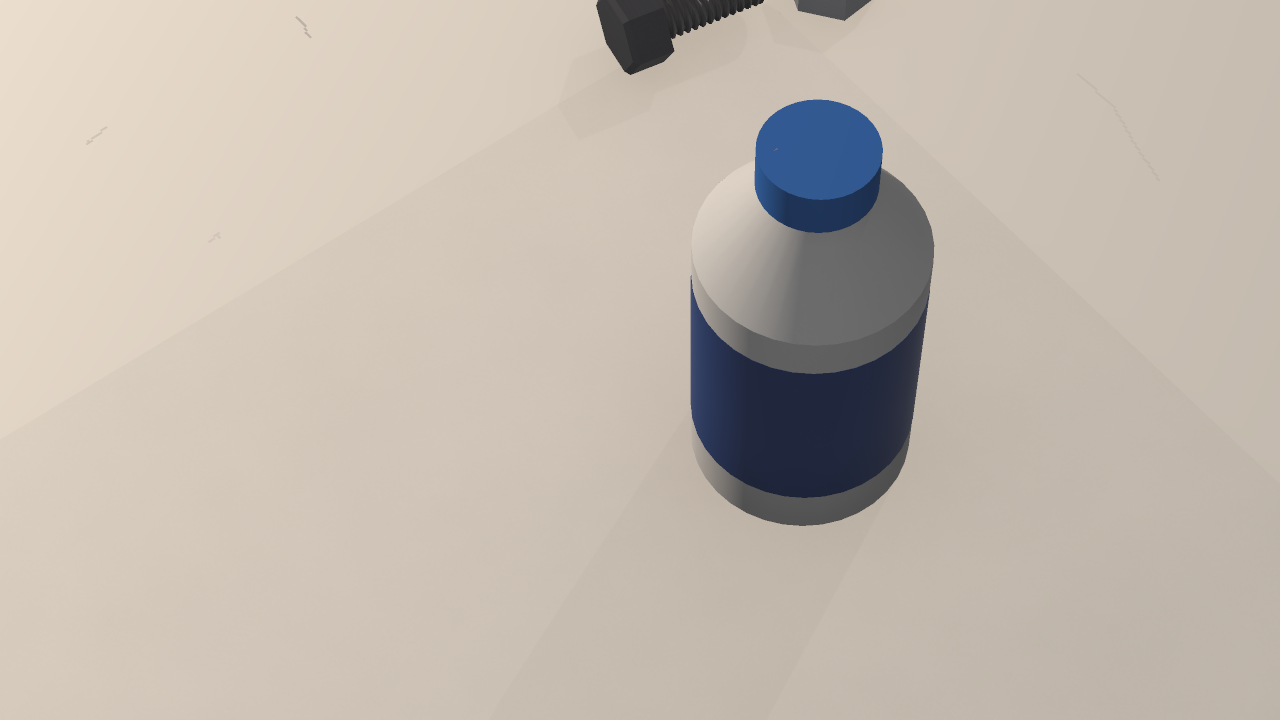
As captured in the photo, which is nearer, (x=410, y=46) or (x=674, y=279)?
(x=674, y=279)

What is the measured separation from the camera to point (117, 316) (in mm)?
748

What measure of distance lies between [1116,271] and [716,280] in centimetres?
16.2

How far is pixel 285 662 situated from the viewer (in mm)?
686

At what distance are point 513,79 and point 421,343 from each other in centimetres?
9.9

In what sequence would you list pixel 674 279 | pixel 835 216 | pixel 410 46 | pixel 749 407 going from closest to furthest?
1. pixel 835 216
2. pixel 749 407
3. pixel 674 279
4. pixel 410 46

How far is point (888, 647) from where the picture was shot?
0.686m

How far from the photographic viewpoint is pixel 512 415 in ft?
2.386

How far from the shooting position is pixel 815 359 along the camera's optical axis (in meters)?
0.639

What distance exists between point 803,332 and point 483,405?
0.129m

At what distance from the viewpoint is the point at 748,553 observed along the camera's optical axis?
0.702 meters

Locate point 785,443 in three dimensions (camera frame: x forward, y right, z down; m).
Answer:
(0.672, 0.037, 0.021)

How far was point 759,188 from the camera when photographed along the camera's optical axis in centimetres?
62.2

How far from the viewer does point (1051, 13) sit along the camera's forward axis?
0.806 m

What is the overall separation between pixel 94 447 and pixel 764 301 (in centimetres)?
20.6

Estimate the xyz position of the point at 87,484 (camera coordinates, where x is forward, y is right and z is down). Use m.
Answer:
(0.717, -0.151, 0.034)

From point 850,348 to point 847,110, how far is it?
5.8 centimetres

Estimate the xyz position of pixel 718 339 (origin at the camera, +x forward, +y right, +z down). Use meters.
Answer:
(0.651, 0.019, -0.005)

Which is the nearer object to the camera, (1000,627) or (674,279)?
(1000,627)

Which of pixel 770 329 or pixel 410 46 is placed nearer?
pixel 770 329

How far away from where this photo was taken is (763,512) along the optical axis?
0.704m

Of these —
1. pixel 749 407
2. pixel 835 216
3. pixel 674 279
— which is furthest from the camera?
pixel 674 279

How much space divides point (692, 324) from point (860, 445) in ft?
0.177
